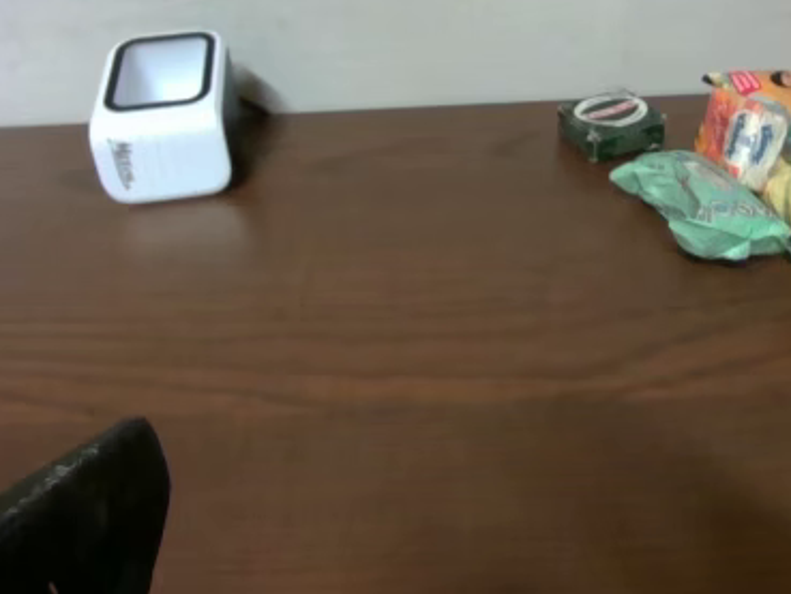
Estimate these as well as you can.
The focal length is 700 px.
| the green packet seen at [727, 226] camera range | 39.0 centimetres |
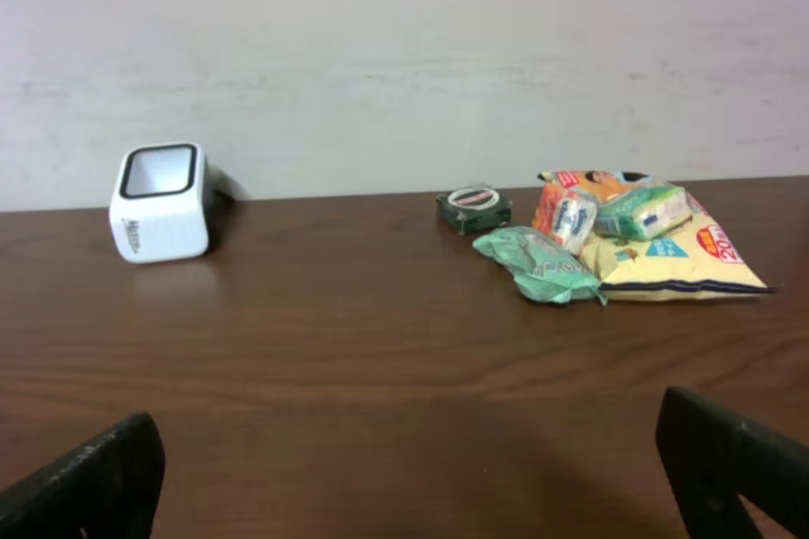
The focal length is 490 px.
| the colourful snack bag seen at [565, 216] camera range | 43.3 centimetres |
